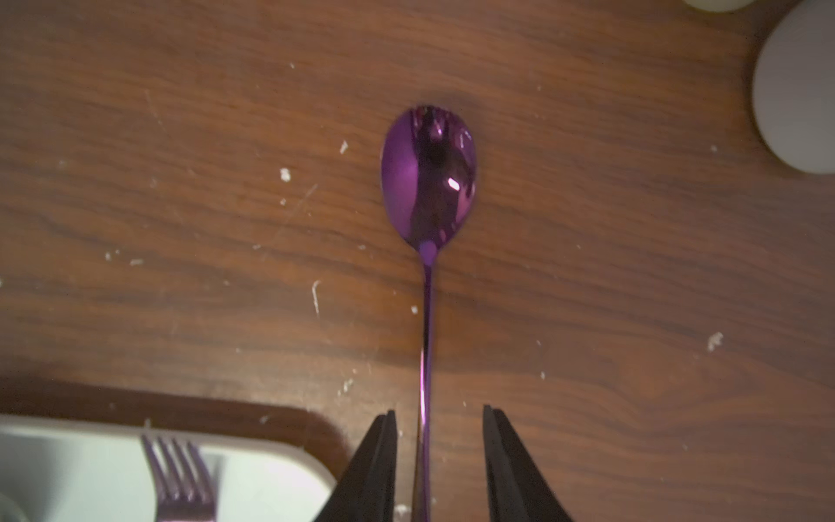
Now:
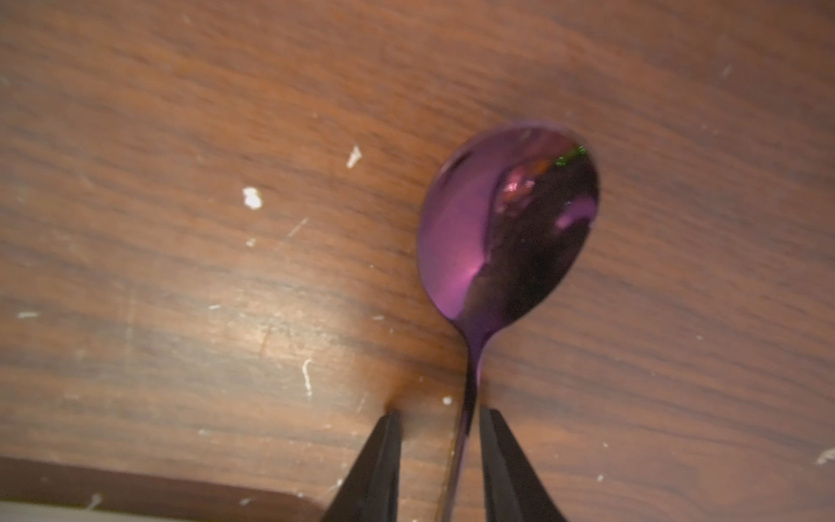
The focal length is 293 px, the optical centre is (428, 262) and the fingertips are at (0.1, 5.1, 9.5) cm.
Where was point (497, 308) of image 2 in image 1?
[436, 229]
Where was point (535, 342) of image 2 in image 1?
[468, 258]
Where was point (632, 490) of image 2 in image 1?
[572, 387]
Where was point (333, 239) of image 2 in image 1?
[332, 195]
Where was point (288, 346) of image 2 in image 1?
[304, 273]
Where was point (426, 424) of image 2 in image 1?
[402, 332]
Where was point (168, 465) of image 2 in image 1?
[209, 385]
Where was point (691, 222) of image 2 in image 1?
[546, 168]
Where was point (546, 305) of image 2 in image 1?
[470, 229]
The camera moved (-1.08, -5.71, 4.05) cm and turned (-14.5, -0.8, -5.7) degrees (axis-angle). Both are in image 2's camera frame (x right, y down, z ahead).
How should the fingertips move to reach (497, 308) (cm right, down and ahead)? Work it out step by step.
In image 1: (436, 229)
Lens distortion: small
With the camera's turn undone = (436, 229) rotated by (14.5, 0.8, 5.7) degrees = (448, 151)
Parallax in y = 151 - 308 = -157 px
Pixels from centre = 151 - 262 = -111 px
Depth = (focal length × move down - pixels from centre × move ahead) / parallax = (293 × (-5.71) - (-111) × 4.05) / (-157) = (-1673.03 - (-449.55)) / (-157) = -1223.48 / (-157) = 7.8 cm
Right of the camera = (x - centre x) × depth / focal length = (497 - 428) × 7.8 / 293 = 1.8 cm
Down from the camera = (y - centre y) × depth / focal length = (308 - 262) × 7.8 / 293 = 1.2 cm
Offset = (right, down, depth) - fingertips = (1.8, 1.2, 7.8) - (0.1, 5.1, 9.5) = (1.7, -3.9, -1.7) cm
Between the fingers? no
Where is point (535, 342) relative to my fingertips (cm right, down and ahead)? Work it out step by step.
In image 1: (468, 258)
Lens distortion: small
With the camera's turn undone = (468, 258) rotated by (14.5, 0.8, 5.7) degrees = (478, 186)
Parallax in y = 186 - 342 = -156 px
Pixels from centre = 186 - 262 = -76 px
Depth = (focal length × move down - pixels from centre × move ahead) / parallax = (293 × (-5.71) - (-76) × 4.05) / (-156) = (-1673.03 - (-307.8)) / (-156) = -1365.23 / (-156) = 8.8 cm
Right of the camera ≈ 3.2 cm
Down from the camera ≈ 2.2 cm
Offset = (right, down, depth) - fingertips = (3.2, 2.2, 8.8) - (0.1, 5.1, 9.5) = (3.1, -2.9, -0.7) cm
Between the fingers? no
